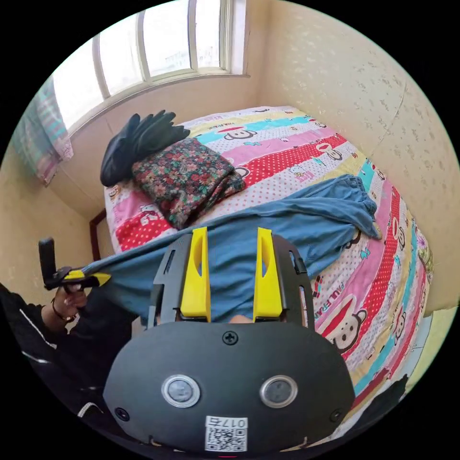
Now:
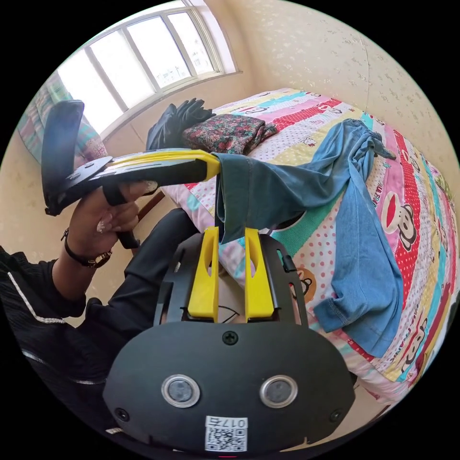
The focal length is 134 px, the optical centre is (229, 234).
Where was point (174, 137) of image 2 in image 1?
[121, 172]
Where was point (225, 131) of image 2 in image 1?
[177, 179]
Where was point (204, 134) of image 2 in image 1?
[149, 182]
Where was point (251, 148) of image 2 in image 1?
[199, 216]
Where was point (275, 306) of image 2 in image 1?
on the gripper
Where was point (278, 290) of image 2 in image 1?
on the gripper
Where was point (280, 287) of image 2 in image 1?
on the gripper
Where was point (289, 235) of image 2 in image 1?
hidden
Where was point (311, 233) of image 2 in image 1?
hidden
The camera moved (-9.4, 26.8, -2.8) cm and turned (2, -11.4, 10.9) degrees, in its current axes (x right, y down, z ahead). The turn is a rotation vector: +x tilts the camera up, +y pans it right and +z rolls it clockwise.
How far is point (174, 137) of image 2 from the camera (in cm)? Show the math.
Match in image 1: (121, 172)
Lens distortion: too large to triangulate
Depth: about 44.6 cm
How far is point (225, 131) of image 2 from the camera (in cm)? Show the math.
Match in image 1: (177, 179)
Lens distortion: too large to triangulate
Depth: about 42.9 cm
